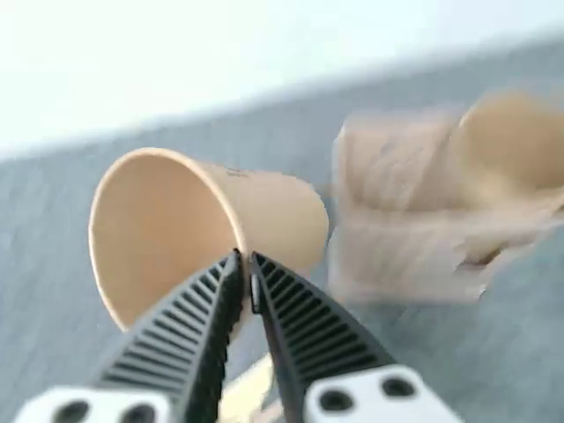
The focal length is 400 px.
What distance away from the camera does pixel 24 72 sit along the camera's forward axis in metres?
0.440

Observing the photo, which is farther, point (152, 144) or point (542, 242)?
point (152, 144)

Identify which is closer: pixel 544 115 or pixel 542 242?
pixel 544 115

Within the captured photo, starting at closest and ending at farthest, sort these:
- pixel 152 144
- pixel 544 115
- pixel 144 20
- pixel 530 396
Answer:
pixel 544 115, pixel 530 396, pixel 144 20, pixel 152 144

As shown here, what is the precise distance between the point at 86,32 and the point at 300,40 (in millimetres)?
230

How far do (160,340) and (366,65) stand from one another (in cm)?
48.6

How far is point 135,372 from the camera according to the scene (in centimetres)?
8.4

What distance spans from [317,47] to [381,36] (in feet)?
0.249

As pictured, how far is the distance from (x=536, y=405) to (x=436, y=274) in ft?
0.423

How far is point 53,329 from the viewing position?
0.414 metres

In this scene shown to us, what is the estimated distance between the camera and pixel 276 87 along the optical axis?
51.3 centimetres

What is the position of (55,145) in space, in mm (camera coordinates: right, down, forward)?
(-303, -92, 538)

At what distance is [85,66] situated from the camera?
0.448 metres

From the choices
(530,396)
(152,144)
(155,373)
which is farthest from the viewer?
(152,144)

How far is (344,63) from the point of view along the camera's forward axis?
49.7 cm

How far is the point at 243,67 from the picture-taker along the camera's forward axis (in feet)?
1.575

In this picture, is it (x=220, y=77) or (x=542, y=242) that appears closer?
(x=542, y=242)

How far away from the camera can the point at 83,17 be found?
0.400 meters

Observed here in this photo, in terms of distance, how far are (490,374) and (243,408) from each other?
20.9 cm

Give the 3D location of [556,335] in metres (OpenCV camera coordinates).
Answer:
(0.235, 0.103, 0.339)

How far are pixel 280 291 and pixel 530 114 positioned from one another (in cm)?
22.0

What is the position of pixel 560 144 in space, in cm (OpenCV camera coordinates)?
(17.0, -4.3, 24.2)

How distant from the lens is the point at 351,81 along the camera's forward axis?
0.516 meters
